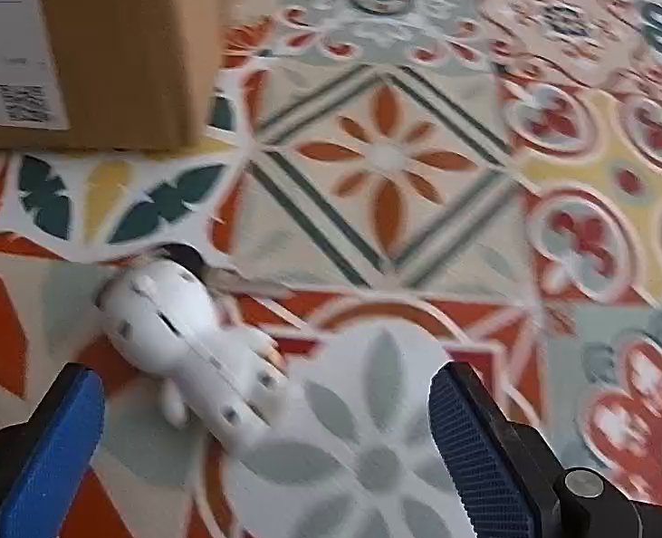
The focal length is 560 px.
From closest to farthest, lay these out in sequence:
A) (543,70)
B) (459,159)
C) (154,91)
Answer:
1. (154,91)
2. (459,159)
3. (543,70)

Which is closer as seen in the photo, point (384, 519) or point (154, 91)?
point (384, 519)

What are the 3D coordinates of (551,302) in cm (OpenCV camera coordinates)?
(6.6, 1.1, 15.9)

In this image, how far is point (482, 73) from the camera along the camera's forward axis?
8.32 inches

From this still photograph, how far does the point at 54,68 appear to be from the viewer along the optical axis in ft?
0.47

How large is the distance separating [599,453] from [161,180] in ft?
0.52

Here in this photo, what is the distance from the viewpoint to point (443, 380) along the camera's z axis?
0.366ft

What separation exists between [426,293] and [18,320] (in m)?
0.12

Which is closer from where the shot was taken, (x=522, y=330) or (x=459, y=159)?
(x=522, y=330)

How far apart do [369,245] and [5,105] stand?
127 mm

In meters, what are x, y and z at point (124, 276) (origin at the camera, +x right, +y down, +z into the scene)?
(-0.049, 0.002, 0.126)

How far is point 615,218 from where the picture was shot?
176 millimetres

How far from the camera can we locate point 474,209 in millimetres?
175

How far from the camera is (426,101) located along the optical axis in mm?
200

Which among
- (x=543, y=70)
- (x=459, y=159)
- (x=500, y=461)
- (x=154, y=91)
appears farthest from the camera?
(x=543, y=70)

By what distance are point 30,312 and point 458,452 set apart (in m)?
0.12

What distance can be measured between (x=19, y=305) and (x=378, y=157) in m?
0.13

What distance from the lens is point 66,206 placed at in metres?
0.17

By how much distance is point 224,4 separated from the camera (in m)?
0.19

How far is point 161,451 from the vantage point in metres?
0.13

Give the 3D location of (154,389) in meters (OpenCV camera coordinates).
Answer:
(-0.046, 0.033, 0.141)

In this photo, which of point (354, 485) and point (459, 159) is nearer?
point (354, 485)

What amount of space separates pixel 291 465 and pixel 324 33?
172 mm
